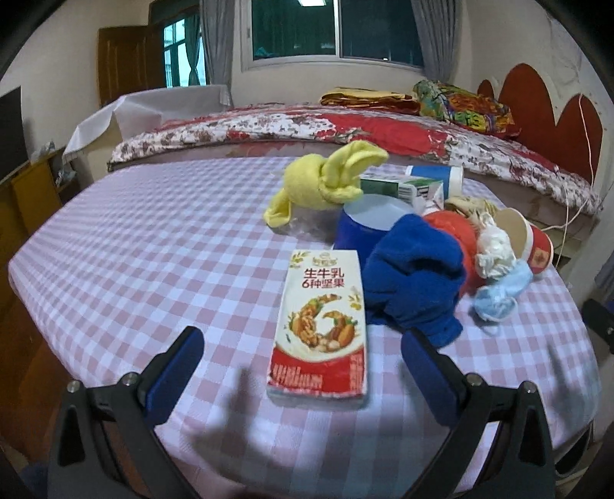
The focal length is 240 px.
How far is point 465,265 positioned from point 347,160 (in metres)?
0.132

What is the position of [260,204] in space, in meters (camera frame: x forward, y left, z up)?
(0.327, 0.057, 0.083)

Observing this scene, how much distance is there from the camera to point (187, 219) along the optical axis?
0.998ft

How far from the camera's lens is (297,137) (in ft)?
1.648

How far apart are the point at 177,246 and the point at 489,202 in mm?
409

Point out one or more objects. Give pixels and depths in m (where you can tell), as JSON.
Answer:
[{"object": "flat milk carton", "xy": [321, 326], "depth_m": 0.130}, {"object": "blue cloth", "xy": [415, 276], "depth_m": 0.134}, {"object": "crumpled white tissue", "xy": [495, 250], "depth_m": 0.149}, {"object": "yellow cloth", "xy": [330, 180], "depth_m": 0.190}, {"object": "table", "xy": [154, 238], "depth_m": 0.272}, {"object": "pale blue face mask", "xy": [503, 292]}]

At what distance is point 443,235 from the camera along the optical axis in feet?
0.443

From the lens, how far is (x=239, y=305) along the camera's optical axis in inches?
7.34

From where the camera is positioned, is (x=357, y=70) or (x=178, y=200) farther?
(x=357, y=70)

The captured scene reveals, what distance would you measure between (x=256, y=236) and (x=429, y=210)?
19.2 centimetres

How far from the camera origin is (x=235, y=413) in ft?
0.386

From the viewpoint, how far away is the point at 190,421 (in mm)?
110

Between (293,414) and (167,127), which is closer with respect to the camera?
(293,414)

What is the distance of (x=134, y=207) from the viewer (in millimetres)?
359

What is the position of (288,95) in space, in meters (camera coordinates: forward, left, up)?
(1.704, 0.104, 1.471)

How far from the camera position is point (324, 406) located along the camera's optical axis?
11.6 cm

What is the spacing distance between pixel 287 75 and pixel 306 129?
1.733m

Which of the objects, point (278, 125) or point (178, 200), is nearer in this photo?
point (178, 200)
